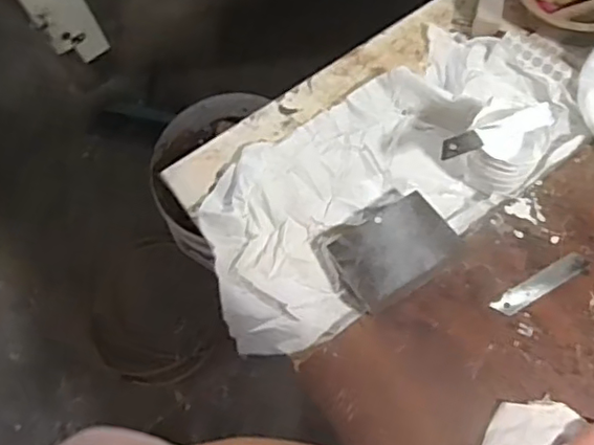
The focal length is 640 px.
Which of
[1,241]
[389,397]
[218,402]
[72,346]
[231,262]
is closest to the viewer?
[389,397]

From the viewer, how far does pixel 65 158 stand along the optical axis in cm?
193.9

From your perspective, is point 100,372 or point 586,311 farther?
point 100,372

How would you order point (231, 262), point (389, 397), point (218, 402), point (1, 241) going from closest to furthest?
point (389, 397) → point (231, 262) → point (218, 402) → point (1, 241)

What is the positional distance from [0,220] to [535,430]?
1771 millimetres

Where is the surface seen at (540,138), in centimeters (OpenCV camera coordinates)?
(21.9, -7.6, 56.5)

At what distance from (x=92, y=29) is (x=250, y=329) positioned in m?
1.350

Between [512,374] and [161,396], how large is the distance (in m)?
1.200

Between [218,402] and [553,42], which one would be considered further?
[218,402]

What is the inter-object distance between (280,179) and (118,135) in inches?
55.12

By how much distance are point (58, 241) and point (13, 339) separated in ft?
0.937

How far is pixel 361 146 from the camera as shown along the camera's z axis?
639 millimetres

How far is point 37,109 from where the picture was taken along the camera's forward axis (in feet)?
6.621

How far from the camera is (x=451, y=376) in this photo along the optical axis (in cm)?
54.3

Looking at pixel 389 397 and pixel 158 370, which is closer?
pixel 389 397

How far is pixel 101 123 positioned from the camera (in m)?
1.905

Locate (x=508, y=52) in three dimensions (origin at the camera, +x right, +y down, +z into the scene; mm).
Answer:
(219, -176, 643)

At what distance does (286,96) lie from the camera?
674mm

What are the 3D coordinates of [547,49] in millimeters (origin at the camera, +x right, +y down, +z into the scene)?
(259, -179, 640)

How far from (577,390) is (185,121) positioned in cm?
98.2

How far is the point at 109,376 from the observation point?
5.437 ft

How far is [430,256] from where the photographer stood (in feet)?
1.831

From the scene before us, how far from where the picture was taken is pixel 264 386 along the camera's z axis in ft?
5.024
